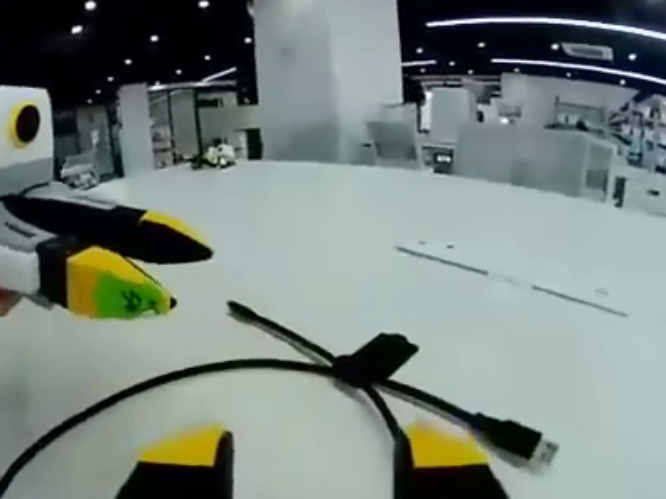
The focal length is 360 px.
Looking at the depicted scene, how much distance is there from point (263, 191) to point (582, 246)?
700 mm

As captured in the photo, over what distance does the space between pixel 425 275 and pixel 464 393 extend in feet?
0.594

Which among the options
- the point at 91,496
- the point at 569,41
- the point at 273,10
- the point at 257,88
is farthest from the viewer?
the point at 569,41

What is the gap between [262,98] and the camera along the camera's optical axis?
3.196 metres

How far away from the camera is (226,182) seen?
103.0 centimetres

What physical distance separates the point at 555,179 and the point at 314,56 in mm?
2442

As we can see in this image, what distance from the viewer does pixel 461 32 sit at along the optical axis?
4.983m

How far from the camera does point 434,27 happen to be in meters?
4.791

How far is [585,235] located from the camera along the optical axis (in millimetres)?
488

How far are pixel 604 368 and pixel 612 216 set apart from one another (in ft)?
2.005

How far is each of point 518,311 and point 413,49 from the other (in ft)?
21.600

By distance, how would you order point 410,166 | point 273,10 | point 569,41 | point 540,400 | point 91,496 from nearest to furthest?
point 91,496
point 540,400
point 410,166
point 273,10
point 569,41

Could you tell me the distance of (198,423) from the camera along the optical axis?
18.2cm

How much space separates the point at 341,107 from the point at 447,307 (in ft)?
9.030

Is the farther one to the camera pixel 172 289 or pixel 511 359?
pixel 172 289

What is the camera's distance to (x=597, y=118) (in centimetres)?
507.7

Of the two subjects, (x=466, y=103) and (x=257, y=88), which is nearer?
(x=466, y=103)

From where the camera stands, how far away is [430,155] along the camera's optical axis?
2.487 m

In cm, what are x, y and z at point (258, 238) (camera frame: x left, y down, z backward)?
(10.7, -1.6, -50.6)

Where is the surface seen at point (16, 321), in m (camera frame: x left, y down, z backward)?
(0.356, 0.079, -0.275)

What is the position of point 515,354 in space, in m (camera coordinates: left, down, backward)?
(-0.138, 0.078, -0.234)

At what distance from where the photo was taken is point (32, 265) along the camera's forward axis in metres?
0.118
